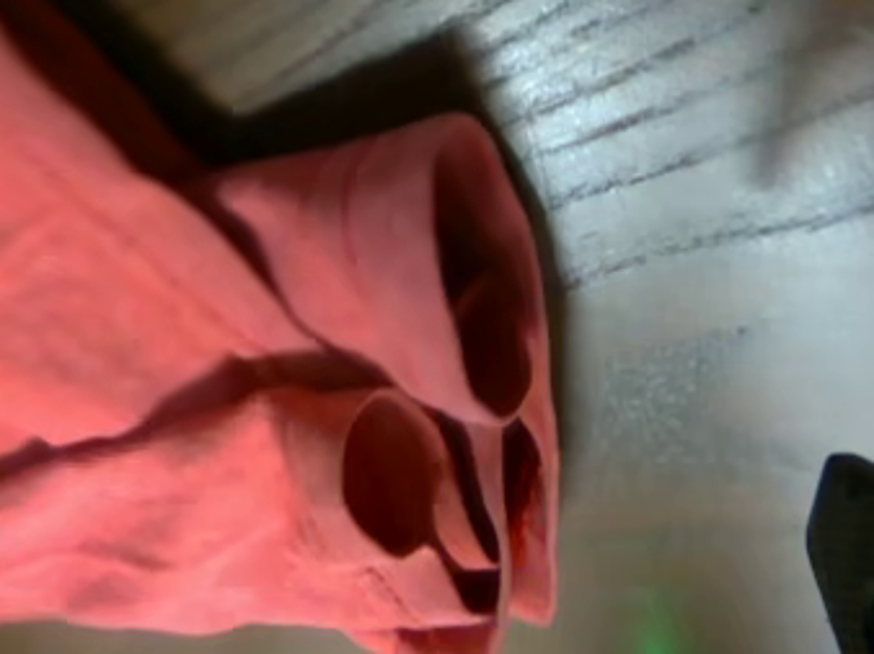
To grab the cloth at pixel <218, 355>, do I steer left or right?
Left.
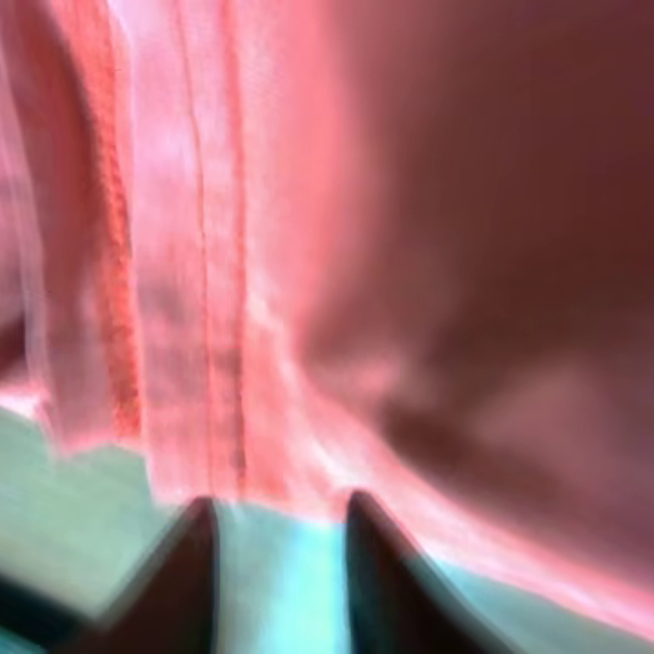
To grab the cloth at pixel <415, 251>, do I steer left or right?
Right.
